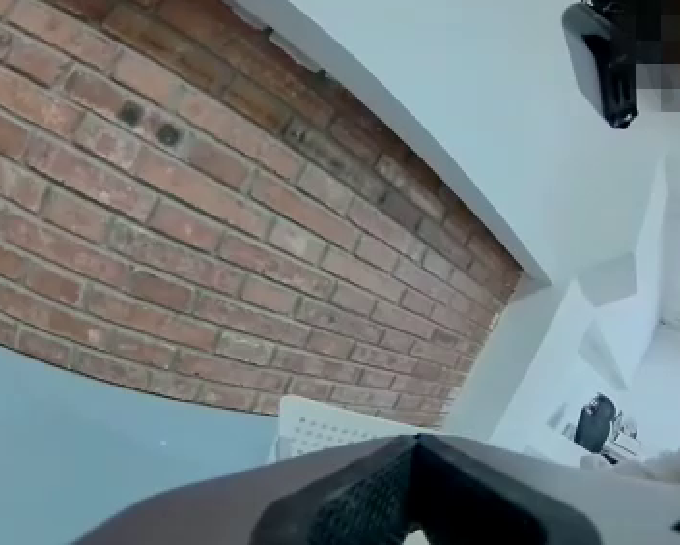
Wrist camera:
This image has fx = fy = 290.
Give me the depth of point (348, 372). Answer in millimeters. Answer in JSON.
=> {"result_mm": 730}
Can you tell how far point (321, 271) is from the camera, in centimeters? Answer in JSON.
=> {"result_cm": 61.9}
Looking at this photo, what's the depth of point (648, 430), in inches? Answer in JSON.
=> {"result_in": 93.1}
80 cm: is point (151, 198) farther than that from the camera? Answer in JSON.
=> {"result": false}
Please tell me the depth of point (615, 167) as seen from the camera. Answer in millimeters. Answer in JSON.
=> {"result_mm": 733}
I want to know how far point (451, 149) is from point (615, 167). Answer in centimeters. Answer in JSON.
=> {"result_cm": 82.2}
